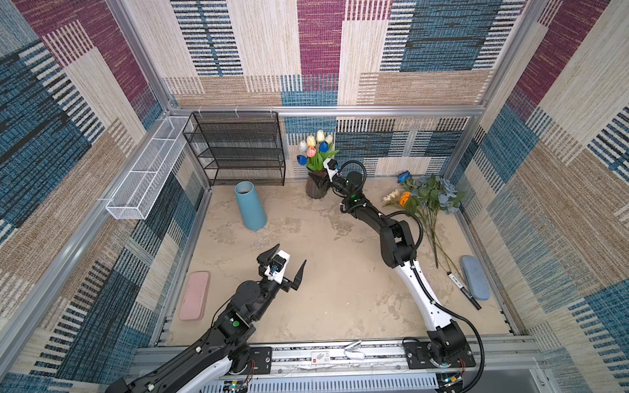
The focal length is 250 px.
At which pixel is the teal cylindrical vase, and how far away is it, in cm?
(251, 209), 96.6 cm
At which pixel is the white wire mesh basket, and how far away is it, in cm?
(168, 141), 89.5 cm
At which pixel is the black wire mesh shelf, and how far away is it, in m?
(232, 148), 1.130 m
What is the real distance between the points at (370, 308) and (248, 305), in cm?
45.0
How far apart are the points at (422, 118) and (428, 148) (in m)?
0.177
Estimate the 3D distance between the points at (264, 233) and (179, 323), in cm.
42.0
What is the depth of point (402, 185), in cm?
120.8
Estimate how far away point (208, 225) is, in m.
1.081
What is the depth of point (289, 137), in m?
1.096
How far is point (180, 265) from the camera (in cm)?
100.3
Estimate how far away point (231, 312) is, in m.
0.630
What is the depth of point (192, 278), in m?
0.887
